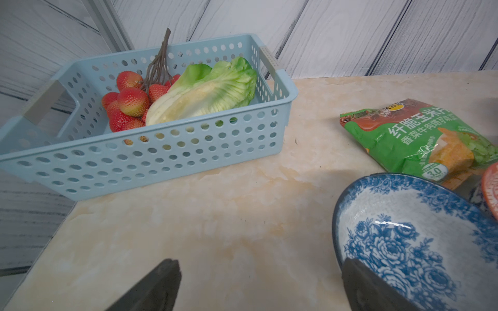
Pointing the fingers straight at the green snack bag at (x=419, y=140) calls for a shift of 0.179 metres right and 0.023 metres up.
The distance separating the blue-floral bowl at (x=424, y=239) from the fingertips is 0.164 metres.
To be level with the green snack bag, the gripper must still advance 0.114 metres.
